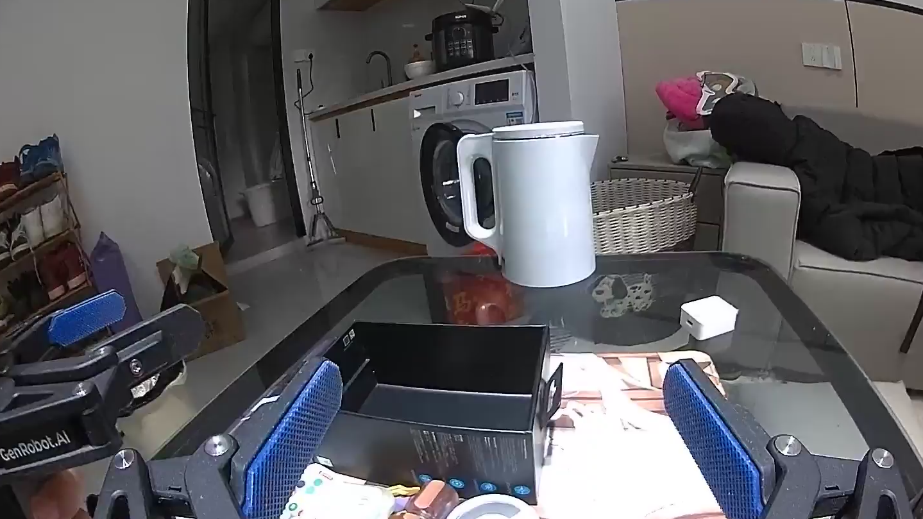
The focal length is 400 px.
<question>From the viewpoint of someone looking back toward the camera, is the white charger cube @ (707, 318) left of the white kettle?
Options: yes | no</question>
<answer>yes</answer>
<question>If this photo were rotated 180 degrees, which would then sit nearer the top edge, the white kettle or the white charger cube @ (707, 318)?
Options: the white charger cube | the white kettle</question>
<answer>the white charger cube</answer>
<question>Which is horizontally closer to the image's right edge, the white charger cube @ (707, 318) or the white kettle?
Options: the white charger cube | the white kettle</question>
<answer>the white charger cube</answer>
